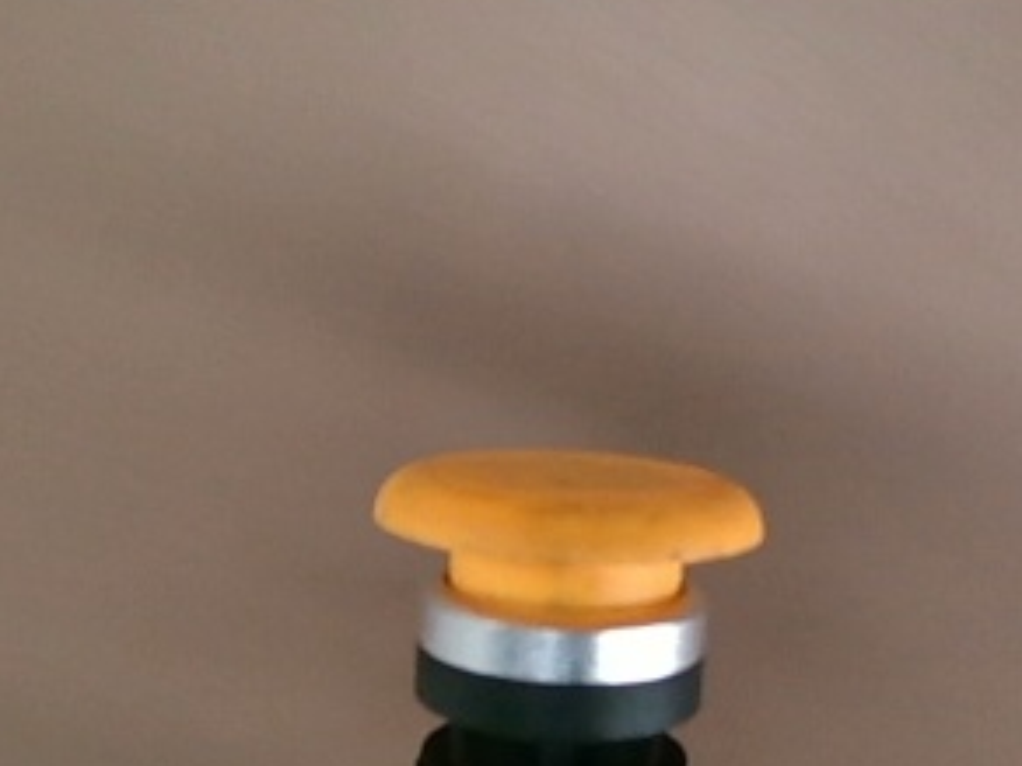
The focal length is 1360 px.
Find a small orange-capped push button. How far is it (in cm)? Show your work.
Position in the image: (554, 536)
Edges: (400, 536), (761, 536)
Apparent size = 761 - 400 = 361 px
Physical size ≈ 3.9 cm
Depth = focal length * physical size / apparent size = 1360 * 3.9 / 361 = 14.7 cm
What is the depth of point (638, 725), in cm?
14.0
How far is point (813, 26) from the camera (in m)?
0.341
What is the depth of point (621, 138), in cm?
34.9
